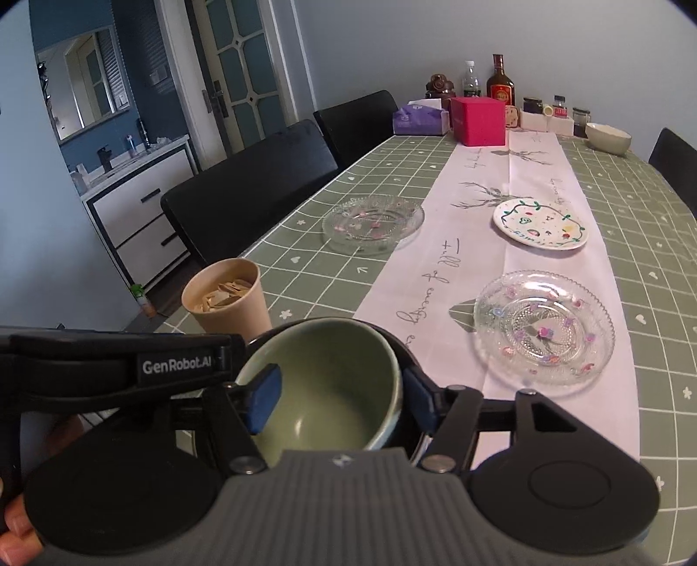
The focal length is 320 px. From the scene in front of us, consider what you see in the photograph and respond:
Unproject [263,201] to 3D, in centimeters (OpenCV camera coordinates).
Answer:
(-13.8, -15.9, 54.2)

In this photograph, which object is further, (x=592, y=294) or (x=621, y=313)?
(x=592, y=294)

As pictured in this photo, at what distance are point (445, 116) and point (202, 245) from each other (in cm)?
73.9

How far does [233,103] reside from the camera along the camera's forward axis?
5.242 ft

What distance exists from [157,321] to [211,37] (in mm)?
1667

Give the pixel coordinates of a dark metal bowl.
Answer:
(395,344)

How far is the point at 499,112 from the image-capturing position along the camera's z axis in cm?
64.6

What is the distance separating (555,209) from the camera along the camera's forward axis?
412 mm

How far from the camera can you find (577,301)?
281 mm

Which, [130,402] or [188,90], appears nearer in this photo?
[130,402]

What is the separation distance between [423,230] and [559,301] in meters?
0.210

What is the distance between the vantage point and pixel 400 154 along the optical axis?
0.709 metres

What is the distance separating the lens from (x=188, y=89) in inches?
57.35

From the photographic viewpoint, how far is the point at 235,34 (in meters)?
1.247

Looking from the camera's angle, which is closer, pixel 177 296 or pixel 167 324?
pixel 167 324

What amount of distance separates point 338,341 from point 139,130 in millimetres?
2399

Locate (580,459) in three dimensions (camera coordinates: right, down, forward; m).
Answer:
(0.050, 0.035, 0.048)

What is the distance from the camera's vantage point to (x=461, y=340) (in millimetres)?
280
